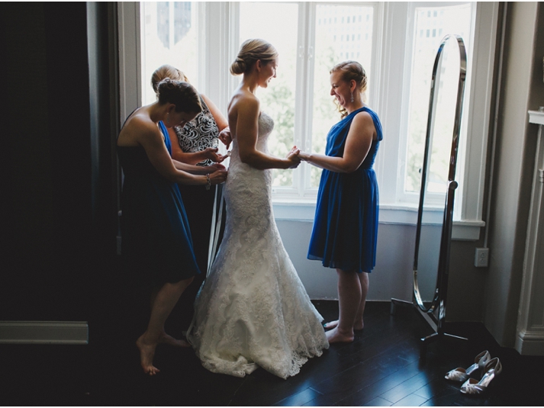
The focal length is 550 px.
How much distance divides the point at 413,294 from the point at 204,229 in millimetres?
1274

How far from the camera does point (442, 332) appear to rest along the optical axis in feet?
9.22

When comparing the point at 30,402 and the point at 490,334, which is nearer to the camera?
the point at 30,402

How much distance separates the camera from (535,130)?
2778mm

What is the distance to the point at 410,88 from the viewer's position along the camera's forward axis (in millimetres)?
3415

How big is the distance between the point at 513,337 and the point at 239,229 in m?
1.59

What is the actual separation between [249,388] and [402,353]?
35.0 inches

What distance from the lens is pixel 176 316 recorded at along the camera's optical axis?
3.13m

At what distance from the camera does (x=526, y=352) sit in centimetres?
286

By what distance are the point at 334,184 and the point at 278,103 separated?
34.6 inches

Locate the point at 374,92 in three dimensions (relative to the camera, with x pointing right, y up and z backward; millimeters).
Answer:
(638, 694, -3431)

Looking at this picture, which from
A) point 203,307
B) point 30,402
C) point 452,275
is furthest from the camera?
point 452,275

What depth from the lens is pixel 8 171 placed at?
2799 mm

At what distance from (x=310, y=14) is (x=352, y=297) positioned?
1.73m

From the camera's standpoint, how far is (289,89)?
11.5ft

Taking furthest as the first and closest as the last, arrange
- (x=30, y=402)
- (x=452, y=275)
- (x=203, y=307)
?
(x=452, y=275) > (x=203, y=307) > (x=30, y=402)

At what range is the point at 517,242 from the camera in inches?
114

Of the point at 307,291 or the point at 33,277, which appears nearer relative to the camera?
the point at 33,277

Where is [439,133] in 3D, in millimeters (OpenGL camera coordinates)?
(890, 374, -2924)

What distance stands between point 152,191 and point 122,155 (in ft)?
0.69

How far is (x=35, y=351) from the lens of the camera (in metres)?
2.83

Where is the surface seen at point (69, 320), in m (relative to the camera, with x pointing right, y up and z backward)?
(-1.06, -0.61, -2.93)

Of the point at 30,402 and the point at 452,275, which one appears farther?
the point at 452,275
